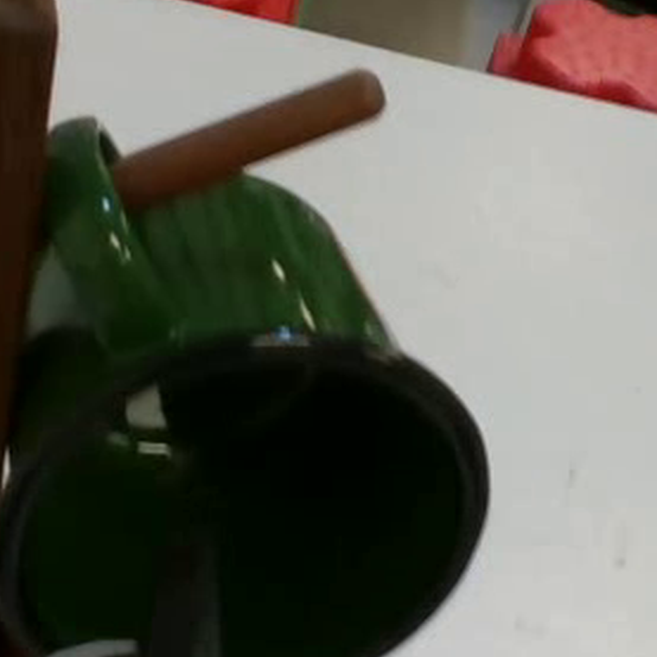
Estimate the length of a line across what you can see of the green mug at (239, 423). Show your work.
Real size ≈ 8.3 cm
Edges: (20, 393), (485, 457)
Apparent size = √((485 - 20)² + (457 - 393)²) = 469 px
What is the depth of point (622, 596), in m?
0.570
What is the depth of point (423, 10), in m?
2.056
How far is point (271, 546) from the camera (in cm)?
30.9
